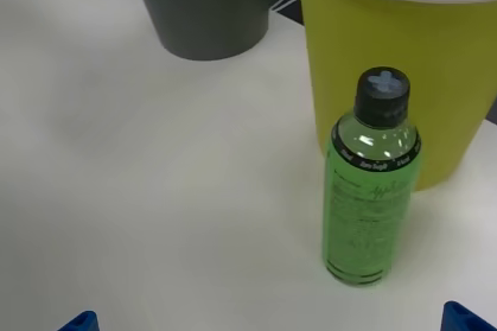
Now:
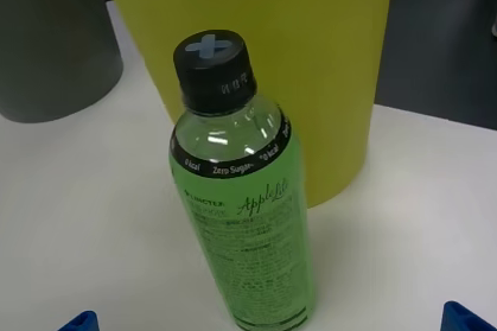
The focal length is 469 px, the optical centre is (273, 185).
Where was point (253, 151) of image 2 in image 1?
[390, 156]
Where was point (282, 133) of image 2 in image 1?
[414, 148]
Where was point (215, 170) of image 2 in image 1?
[362, 163]
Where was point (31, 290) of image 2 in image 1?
[174, 198]
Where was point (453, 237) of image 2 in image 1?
out of view
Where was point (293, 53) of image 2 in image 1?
[433, 81]
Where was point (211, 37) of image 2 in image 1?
[387, 74]
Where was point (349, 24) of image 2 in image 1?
[484, 67]
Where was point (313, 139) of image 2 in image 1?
[425, 143]
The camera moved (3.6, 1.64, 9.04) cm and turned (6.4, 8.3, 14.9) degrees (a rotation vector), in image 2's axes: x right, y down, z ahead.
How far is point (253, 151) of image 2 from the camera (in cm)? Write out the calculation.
In image 1: (390, 156)
Lens distortion: small
With the camera's turn undone = (390, 156) rotated by (-6.4, -8.3, -14.9) degrees = (316, 188)
Shift in x = 316 − 253 = 63 px
Pixels from centre = 316 − 273 = 43 px
Depth = (focal length × move right − pixels from centre × move ahead) ÷ shift = (469 × 3.6 − 43 × 9.04) ÷ 63 = (1688.4 − 388.72) ÷ 63 = 1299.68 ÷ 63 = 20.6 cm
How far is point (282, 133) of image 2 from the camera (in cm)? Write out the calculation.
In image 1: (414, 148)
Lens distortion: small
With the camera's turn undone = (414, 148) rotated by (-6.4, -8.3, -14.9) degrees = (336, 175)
Shift in x = 336 − 282 = 54 px
Pixels from centre = 336 − 273 = 63 px
Depth = (focal length × move right − pixels from centre × move ahead) ÷ shift = (469 × 3.6 − 63 × 9.04) ÷ 54 = (1688.4 − 569.52) ÷ 54 = 1118.88 ÷ 54 = 20.7 cm
